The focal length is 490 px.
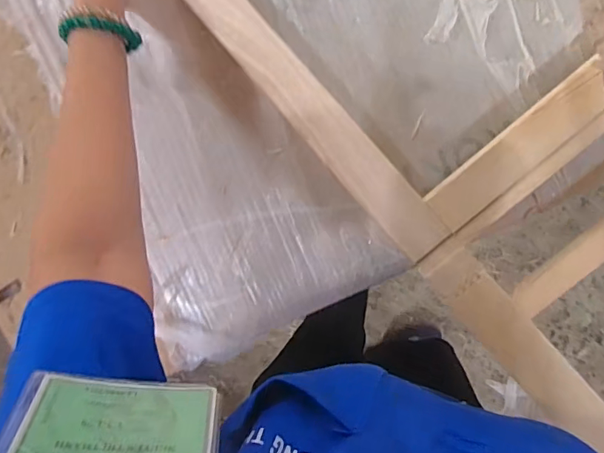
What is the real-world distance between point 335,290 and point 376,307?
2.586 ft

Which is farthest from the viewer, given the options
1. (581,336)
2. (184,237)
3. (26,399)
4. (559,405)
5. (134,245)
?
(581,336)

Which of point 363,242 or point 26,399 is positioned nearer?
point 26,399

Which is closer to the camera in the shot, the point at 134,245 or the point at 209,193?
the point at 134,245

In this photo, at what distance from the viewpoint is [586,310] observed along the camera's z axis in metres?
1.24

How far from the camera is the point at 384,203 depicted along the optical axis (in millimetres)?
459

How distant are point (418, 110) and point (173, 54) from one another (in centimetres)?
25.1

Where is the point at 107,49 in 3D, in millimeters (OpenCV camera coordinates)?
(-151, -139, 384)

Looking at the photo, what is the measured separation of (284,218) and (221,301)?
4.47 inches

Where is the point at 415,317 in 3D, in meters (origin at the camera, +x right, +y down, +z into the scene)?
(0.296, 0.235, 1.254)

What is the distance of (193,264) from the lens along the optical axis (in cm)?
51.8

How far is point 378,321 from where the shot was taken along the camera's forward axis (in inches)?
50.23

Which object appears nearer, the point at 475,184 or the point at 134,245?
the point at 134,245

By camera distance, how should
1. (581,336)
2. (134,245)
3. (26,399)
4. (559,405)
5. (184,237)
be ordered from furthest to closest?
(581,336) → (184,237) → (559,405) → (134,245) → (26,399)

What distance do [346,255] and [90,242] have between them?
0.842 ft

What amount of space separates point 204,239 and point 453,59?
0.31m

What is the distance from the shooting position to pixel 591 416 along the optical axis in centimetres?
43.7

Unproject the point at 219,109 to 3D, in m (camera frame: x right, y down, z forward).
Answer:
(-0.082, -0.119, 0.493)

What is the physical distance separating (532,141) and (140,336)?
1.208 feet

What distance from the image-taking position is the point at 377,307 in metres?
1.28

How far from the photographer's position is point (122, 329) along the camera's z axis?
12.33 inches

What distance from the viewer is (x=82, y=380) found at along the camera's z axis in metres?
0.27

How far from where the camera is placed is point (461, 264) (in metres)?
0.46
